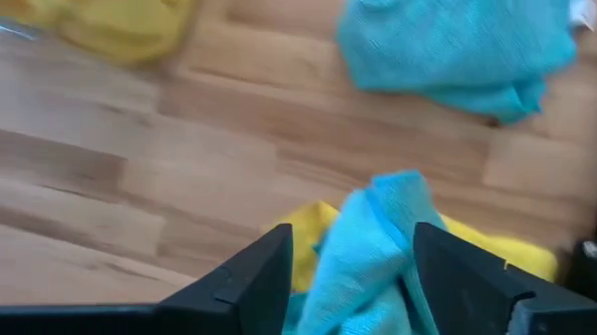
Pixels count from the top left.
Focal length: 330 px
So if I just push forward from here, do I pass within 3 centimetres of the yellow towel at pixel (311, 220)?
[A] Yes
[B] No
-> [B] No
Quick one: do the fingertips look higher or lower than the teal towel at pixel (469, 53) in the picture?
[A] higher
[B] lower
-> [B] lower
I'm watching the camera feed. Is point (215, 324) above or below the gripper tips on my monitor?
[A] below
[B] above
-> [A] below
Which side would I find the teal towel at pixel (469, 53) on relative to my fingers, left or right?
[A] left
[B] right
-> [B] right
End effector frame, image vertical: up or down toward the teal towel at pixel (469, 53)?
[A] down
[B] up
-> [B] up
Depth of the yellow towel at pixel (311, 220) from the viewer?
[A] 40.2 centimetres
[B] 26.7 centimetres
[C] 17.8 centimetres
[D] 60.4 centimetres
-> [B] 26.7 centimetres
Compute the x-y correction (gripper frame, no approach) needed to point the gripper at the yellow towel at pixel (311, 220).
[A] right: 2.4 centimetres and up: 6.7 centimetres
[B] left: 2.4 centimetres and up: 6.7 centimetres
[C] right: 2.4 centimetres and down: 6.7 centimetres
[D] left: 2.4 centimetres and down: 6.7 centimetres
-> [D] left: 2.4 centimetres and down: 6.7 centimetres
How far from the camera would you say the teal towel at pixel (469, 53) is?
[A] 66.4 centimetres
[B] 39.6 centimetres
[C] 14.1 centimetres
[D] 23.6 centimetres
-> [D] 23.6 centimetres
